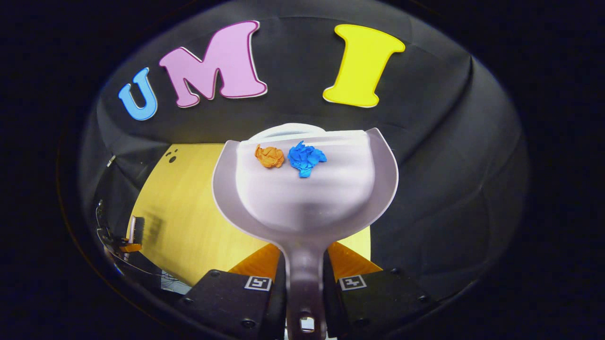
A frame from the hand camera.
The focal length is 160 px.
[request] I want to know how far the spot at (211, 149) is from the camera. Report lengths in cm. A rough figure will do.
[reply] Depth: 63 centimeters.
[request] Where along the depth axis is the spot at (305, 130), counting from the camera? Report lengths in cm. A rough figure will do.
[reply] 36 centimeters from the camera.
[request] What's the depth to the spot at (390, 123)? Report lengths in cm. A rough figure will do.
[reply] About 41 centimeters from the camera.
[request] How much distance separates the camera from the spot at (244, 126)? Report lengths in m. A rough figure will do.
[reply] The spot at (244, 126) sits about 0.51 meters away.
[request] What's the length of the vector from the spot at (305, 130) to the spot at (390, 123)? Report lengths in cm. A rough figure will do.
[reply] 29 centimeters or so.
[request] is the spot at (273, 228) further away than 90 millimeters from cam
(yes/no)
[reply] Yes
